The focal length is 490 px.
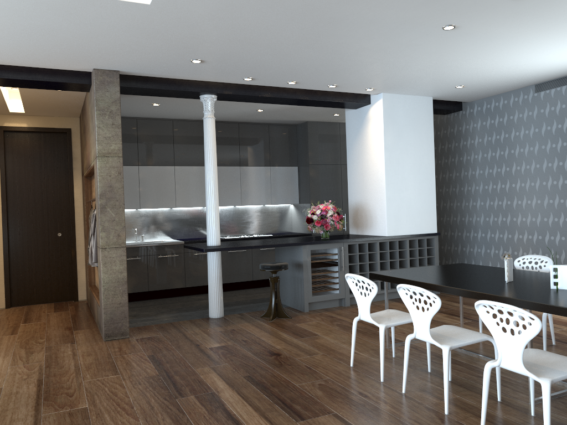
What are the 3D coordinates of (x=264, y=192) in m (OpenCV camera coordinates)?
(-0.36, -0.37, 9.15)

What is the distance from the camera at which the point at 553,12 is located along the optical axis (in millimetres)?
4231

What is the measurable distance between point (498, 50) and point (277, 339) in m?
3.88

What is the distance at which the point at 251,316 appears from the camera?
640 cm

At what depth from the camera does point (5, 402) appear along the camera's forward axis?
3710 mm

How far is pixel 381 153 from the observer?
7094 millimetres

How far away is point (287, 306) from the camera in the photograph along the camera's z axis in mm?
6968

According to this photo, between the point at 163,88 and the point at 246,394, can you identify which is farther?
the point at 163,88

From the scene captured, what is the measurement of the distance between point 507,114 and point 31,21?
630 centimetres

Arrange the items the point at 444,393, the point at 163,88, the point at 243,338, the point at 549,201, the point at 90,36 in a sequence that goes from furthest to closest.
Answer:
1. the point at 549,201
2. the point at 163,88
3. the point at 243,338
4. the point at 90,36
5. the point at 444,393

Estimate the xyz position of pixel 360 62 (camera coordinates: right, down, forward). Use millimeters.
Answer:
(858, -1683, 5496)

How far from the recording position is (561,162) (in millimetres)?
6538

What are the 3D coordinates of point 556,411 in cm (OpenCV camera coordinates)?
(178, 130, 321)

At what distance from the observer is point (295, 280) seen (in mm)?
6745

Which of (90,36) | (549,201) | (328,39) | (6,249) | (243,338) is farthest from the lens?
(6,249)

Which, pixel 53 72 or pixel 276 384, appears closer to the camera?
pixel 276 384

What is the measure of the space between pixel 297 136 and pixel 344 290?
3.72 meters

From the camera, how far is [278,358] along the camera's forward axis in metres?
4.54

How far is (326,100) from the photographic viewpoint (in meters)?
6.97

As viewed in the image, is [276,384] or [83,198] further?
[83,198]

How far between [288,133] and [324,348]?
5.38m

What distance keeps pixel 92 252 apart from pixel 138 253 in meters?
1.60

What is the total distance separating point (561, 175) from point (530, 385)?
4313 millimetres
